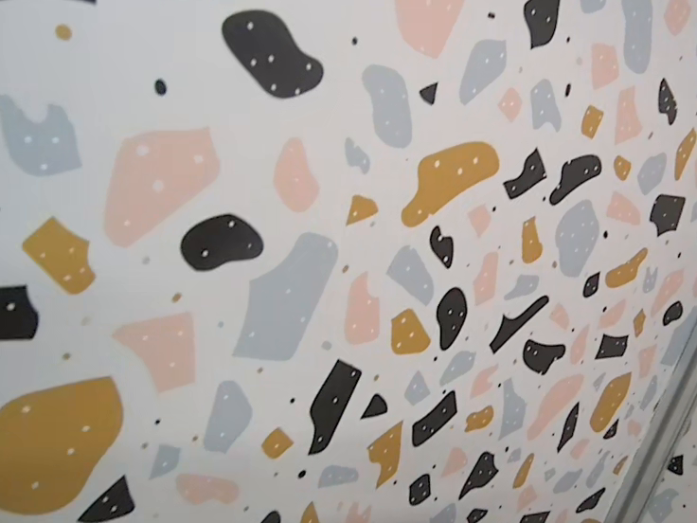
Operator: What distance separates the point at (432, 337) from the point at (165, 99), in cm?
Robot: 21.8 cm
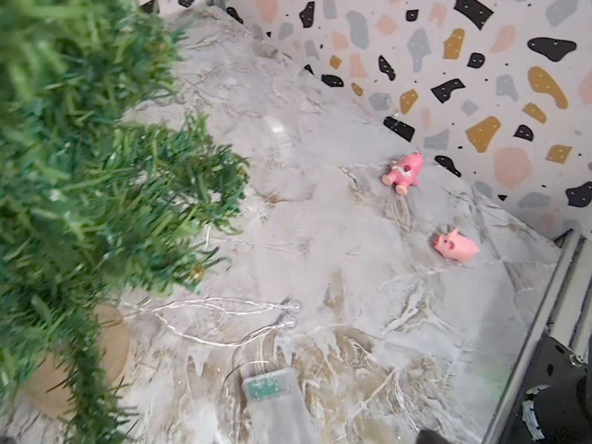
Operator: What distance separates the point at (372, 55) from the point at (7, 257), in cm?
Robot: 67.6 cm
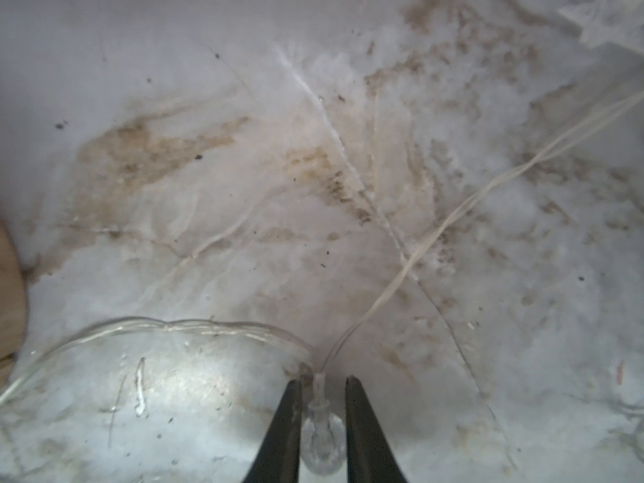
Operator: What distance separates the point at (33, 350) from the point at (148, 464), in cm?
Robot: 5.4 cm
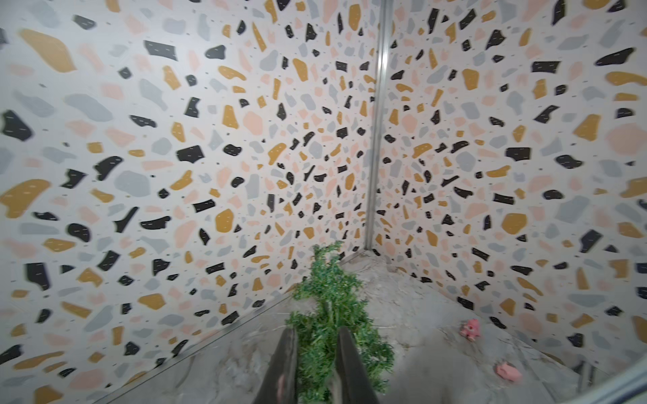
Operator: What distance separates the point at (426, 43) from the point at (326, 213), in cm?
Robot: 62.3 cm
